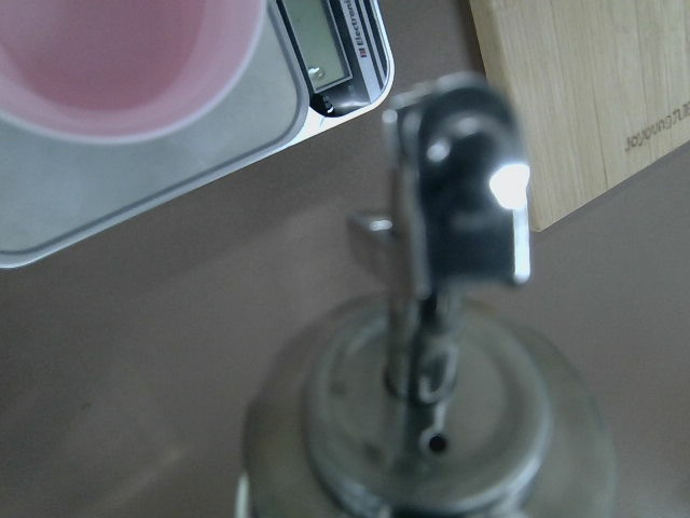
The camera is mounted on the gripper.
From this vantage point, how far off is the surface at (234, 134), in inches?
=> That's 8.1 in.
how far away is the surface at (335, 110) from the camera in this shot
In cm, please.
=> I'd estimate 24.0 cm.
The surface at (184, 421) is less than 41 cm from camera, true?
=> yes
